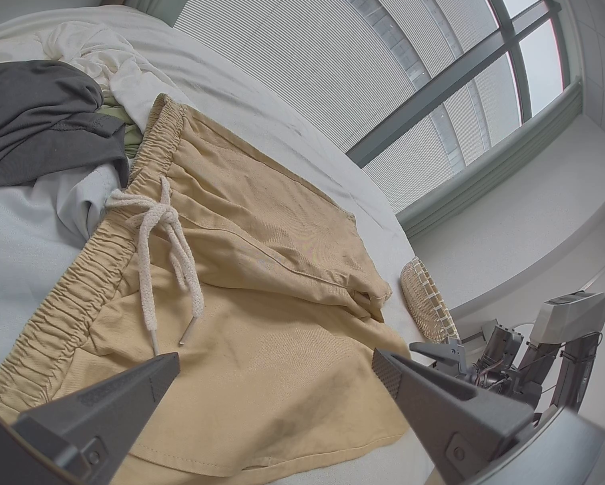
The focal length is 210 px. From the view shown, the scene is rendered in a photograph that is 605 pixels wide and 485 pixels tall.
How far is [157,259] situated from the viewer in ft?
0.394

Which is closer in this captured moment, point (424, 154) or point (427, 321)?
point (427, 321)

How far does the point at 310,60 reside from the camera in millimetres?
904

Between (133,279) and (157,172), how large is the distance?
9.2 centimetres

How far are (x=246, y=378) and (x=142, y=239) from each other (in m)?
0.131

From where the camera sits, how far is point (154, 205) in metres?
0.115

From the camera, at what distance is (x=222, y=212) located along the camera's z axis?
0.176 meters

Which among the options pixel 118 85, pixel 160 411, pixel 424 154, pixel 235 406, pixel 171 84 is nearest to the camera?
pixel 160 411

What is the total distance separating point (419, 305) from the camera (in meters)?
0.471

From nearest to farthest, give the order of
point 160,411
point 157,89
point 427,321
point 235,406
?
point 160,411 → point 235,406 → point 157,89 → point 427,321

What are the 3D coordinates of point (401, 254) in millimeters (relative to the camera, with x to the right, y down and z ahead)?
(396, 46, 802)

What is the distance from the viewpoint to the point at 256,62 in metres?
0.848

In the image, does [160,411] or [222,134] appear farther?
[222,134]

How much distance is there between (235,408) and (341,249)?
310mm

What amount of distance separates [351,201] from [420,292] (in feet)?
1.038

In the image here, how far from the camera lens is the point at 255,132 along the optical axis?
1.302 ft

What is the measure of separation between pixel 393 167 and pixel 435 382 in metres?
1.639

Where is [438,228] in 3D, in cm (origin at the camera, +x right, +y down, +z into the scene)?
(129.8, -13.7, 181.3)

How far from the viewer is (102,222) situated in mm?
96

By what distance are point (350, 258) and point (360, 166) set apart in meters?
1.206

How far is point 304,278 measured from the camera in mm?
203

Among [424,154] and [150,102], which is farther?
[424,154]

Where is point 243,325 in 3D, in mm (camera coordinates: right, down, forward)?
(-48, 69, 160)
